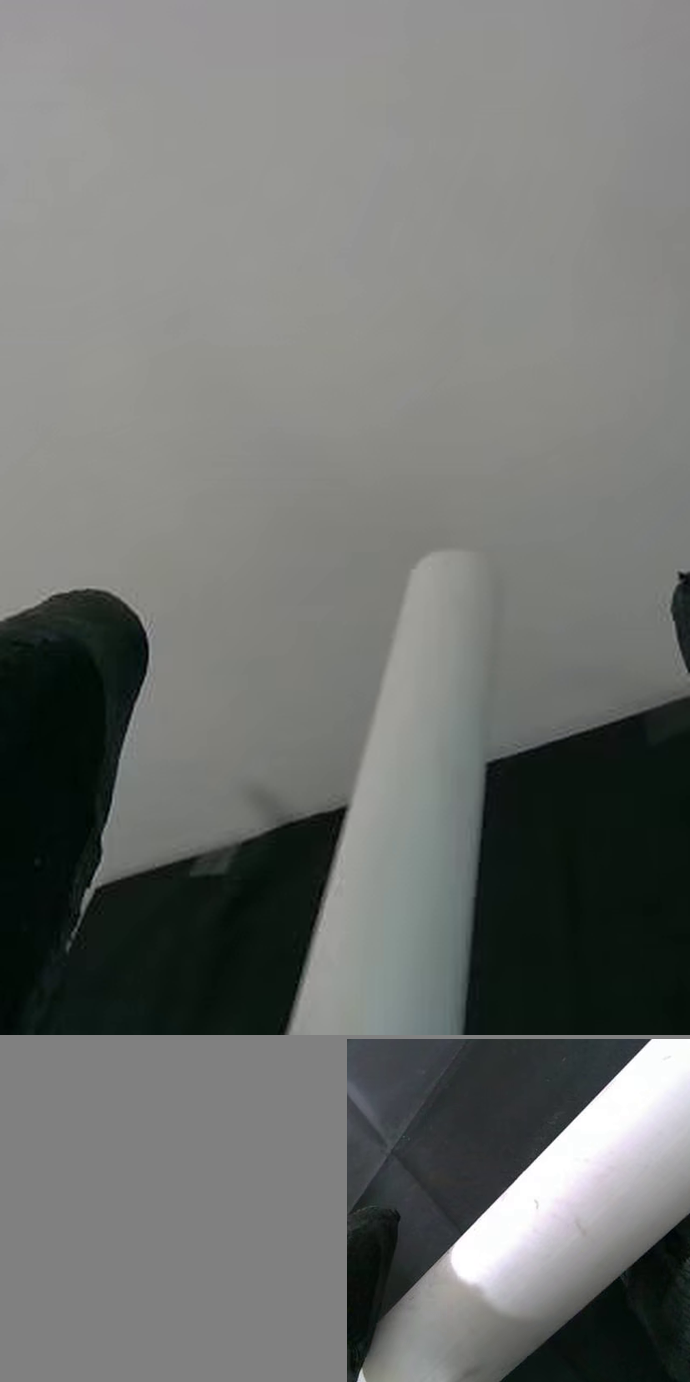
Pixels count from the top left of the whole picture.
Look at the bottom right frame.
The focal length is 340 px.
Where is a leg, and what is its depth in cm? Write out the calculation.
Location: (582, 1198)
Edges: (533, 1162), (636, 1260)
Span in the image = √((636 − 533)² + (1260 − 1162)²) = 142 px
Actual span ≈ 3.1 cm
Distance from the camera = focal length × actual span ÷ span in the image = 340 × 3.1 ÷ 142 = 7.4 cm
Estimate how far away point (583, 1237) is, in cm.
6.8
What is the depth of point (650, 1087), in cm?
6.9
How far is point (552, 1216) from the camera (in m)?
0.070
